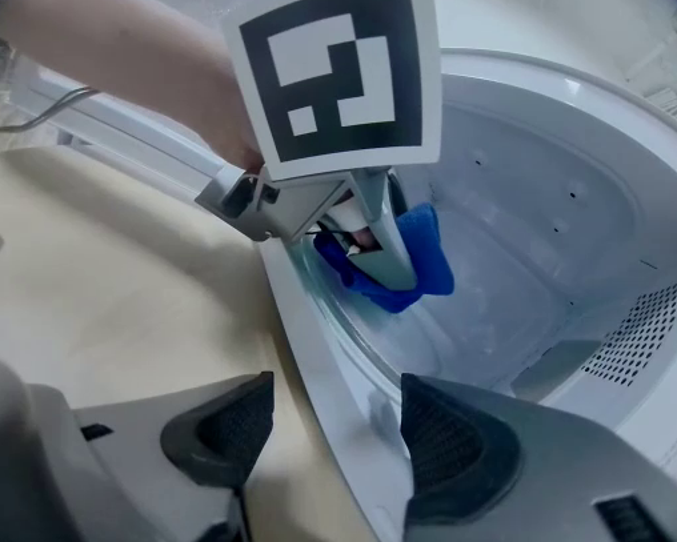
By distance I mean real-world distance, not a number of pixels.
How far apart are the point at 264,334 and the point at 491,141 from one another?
27.9 cm

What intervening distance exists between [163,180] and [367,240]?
22.7cm

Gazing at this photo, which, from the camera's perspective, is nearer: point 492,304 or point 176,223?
point 176,223

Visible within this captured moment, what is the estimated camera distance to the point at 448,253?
32.6cm

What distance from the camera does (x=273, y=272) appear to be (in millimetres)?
160

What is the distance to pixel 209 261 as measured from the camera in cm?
15.8

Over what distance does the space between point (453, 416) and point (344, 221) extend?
0.111 meters

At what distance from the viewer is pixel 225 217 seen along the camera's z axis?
0.138 meters

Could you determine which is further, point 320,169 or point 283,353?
point 283,353

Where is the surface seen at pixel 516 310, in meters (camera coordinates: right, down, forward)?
(0.257, 0.056, 0.233)

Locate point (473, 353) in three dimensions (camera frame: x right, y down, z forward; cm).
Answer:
(20.5, 12.3, 25.8)

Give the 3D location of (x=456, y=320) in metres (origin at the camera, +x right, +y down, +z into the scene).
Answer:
(0.190, 0.078, 0.292)

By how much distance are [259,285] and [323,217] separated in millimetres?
95

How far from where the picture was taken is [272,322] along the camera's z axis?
0.157 metres

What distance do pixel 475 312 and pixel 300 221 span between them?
30.3 centimetres

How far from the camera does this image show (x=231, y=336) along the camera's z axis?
125 millimetres

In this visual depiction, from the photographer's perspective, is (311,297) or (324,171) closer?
(324,171)

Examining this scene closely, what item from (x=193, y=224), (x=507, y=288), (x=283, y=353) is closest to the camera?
(x=283, y=353)

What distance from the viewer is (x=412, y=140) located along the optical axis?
0.070 metres

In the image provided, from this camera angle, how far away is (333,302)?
135mm

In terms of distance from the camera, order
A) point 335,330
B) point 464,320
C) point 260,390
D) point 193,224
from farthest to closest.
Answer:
point 464,320, point 193,224, point 335,330, point 260,390

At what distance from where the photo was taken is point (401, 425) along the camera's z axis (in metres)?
0.085

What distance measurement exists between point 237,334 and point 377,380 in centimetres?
9.9
